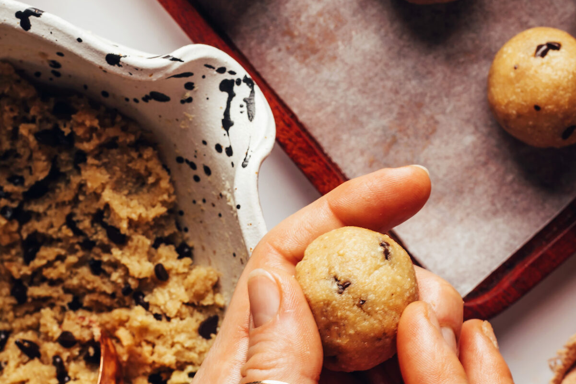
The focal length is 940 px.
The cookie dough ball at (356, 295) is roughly 4 cm across.
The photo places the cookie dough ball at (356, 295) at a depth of 24 cm.
